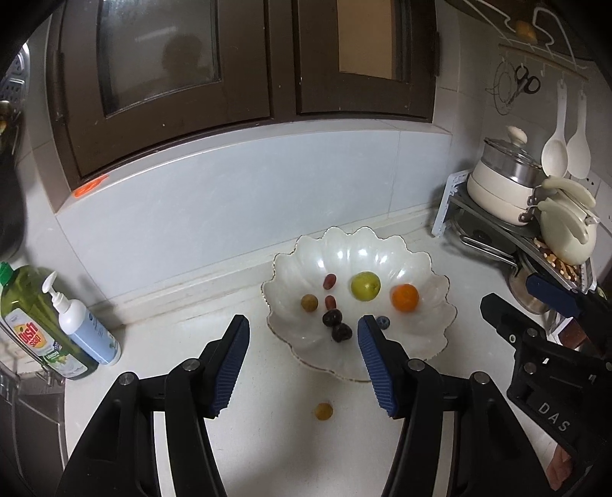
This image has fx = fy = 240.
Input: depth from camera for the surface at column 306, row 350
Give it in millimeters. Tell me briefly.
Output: The range from the camera to the surface at column 306, row 350 is 285 millimetres.
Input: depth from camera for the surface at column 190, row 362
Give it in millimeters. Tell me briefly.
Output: The range from the camera to the surface at column 190, row 362 is 72 millimetres.
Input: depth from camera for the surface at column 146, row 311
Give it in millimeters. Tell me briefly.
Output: The range from the camera to the surface at column 146, row 311 is 345 millimetres.
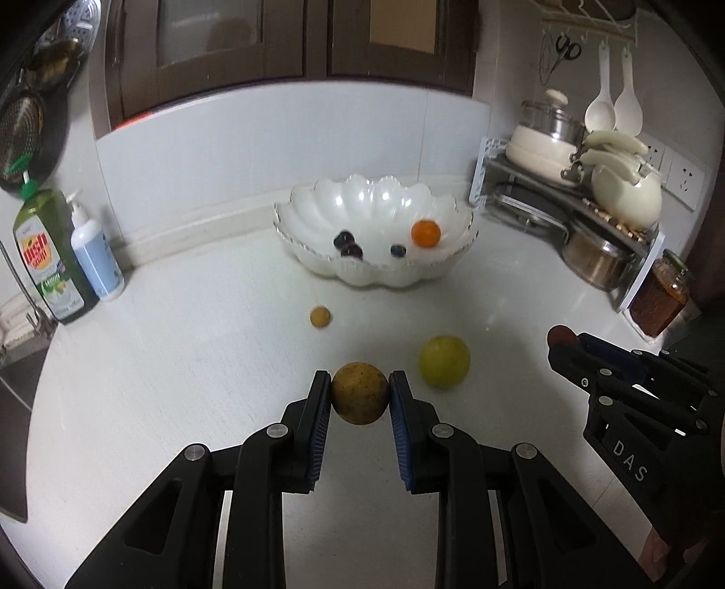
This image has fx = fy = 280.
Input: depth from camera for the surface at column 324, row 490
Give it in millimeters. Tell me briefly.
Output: The range from the camera to the surface at column 324, row 490 is 178 millimetres.
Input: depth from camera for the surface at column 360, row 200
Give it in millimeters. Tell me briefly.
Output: The range from the camera to the surface at column 360, row 200 is 461 millimetres.
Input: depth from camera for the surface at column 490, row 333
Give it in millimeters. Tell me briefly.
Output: The range from the camera to the surface at column 490, row 333 is 296 millimetres.
